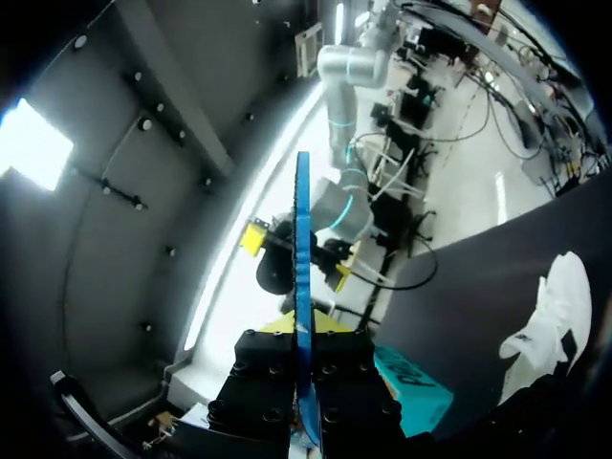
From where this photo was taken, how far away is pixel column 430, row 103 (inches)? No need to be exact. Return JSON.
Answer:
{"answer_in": 117}
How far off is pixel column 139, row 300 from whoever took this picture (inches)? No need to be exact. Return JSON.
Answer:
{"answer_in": 85}
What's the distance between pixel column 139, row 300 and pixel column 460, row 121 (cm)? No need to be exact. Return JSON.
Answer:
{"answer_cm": 527}
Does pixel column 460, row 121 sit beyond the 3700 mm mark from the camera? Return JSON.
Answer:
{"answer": false}
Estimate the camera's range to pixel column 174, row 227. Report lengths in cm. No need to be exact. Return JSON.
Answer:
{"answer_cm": 260}
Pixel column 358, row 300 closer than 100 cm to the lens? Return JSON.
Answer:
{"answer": false}
